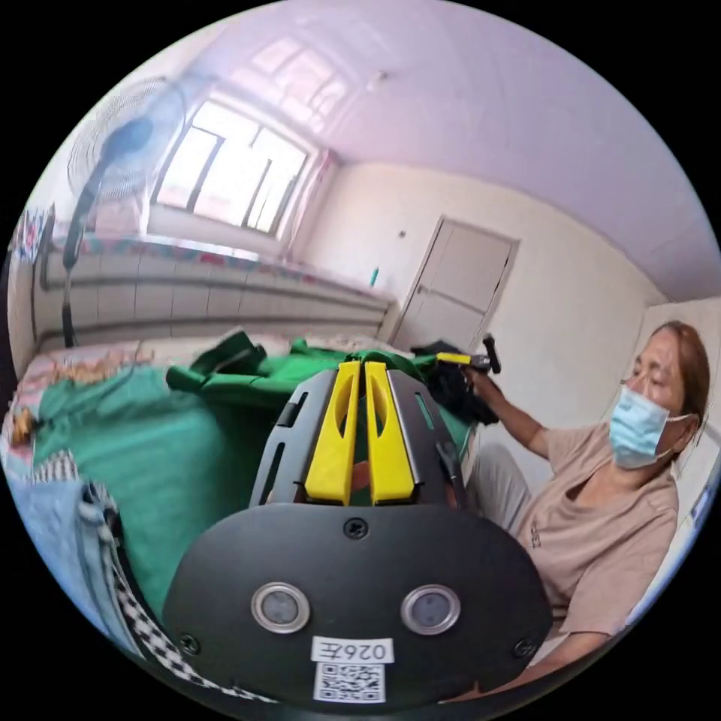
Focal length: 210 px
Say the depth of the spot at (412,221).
approx. 2.69 m
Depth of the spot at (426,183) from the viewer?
approx. 2.46 m
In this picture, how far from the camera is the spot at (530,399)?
approx. 2.10 m
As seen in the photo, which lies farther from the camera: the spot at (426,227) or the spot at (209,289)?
the spot at (426,227)
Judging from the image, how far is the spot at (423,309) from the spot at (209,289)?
approx. 2.60 m
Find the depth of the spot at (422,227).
approx. 2.65 m
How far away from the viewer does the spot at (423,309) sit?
approx. 2.88 m
